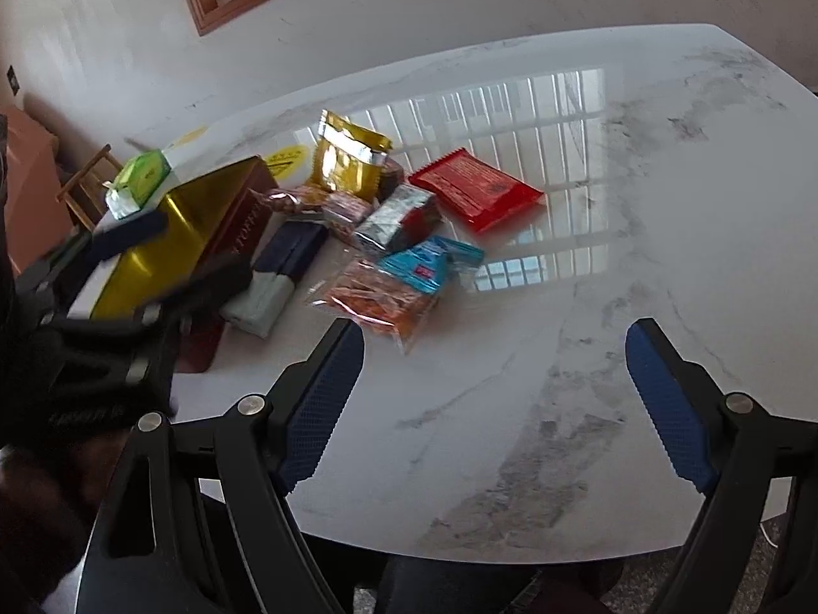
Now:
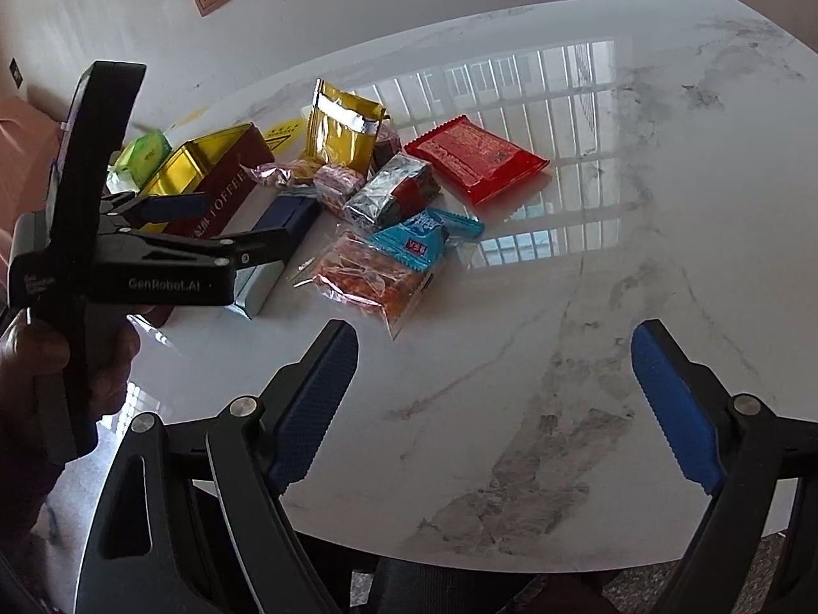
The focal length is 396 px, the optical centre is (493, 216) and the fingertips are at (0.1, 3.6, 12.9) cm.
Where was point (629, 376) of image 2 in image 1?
[621, 384]
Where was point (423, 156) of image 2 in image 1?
[426, 186]
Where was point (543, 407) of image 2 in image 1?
[543, 414]
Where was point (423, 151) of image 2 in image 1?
[426, 182]
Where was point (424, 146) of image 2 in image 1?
[426, 177]
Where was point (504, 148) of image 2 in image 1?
[502, 180]
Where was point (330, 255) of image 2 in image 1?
[341, 278]
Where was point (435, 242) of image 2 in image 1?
[441, 267]
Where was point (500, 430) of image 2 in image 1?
[504, 435]
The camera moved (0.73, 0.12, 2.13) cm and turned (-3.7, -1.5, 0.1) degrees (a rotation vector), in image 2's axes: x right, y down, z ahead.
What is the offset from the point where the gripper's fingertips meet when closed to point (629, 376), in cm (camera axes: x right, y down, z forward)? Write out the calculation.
In image 1: (621, 384)
Lens distortion: too large to triangulate
Estimated depth ≈ 16.1 cm
Right of the camera ≈ 6.2 cm
Down from the camera ≈ 7.2 cm
Offset = (right, down, depth) - fingertips = (6.2, 7.2, 16.1) - (0.1, 3.6, 12.9) = (6.1, 3.6, 3.2) cm
Would closing now pinch that exact spot? no
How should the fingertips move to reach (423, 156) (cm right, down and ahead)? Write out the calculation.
In image 1: (426, 186)
Lens distortion: small
Corrected for the turn = (426, 186) rotated by (3.7, 1.5, -0.1) degrees = (436, 160)
Disparity in x = 436 - 423 = 13 px
Pixels from centre = 436 - 493 = -57 px
Depth = (focal length × move right - pixels from centre × move ahead) / disparity = (396 × 0.73 - (-57) × 2.13) / 13 = (289.08 - (-121.41)) / 13 = 410.49 / 13 = 31.6 cm
Right of the camera = (x - centre x) × depth / focal length = (423 - 493) × 31.6 / 396 = -5.6 cm
Down from the camera = (y - centre y) × depth / focal length = (156 - 216) × 31.6 / 396 = -4.8 cm
Offset = (right, down, depth) - fingertips = (-5.6, -4.8, 31.6) - (0.1, 3.6, 12.9) = (-5.7, -8.4, 18.7) cm
Would closing now pinch that exact spot? no
